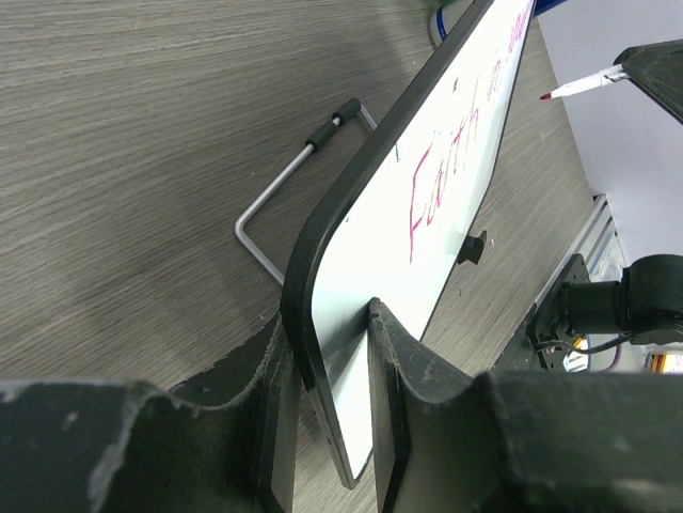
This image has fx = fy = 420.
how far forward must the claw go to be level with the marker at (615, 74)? 17.0 centimeters.
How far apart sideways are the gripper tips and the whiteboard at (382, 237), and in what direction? 1.6 centimeters to the right.
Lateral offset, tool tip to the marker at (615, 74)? 17.4 centimeters to the right.
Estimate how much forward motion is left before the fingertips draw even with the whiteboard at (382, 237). 0.9 centimeters.
